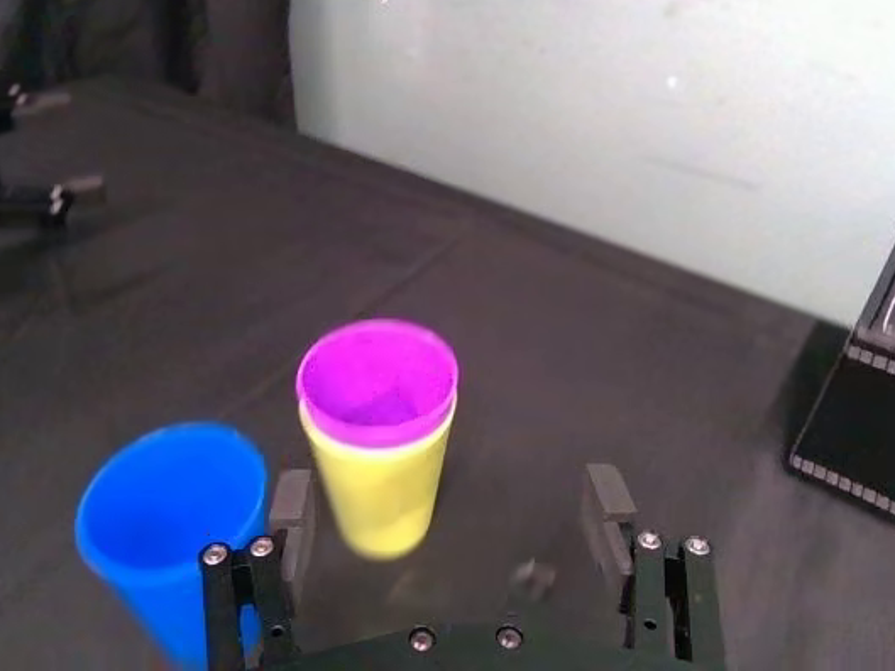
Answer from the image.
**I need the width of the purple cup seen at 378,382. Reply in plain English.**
Just about 6 cm.

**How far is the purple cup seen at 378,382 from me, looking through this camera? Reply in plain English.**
I'd estimate 30 cm.

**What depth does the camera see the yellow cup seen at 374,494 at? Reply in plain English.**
Its depth is about 26 cm.

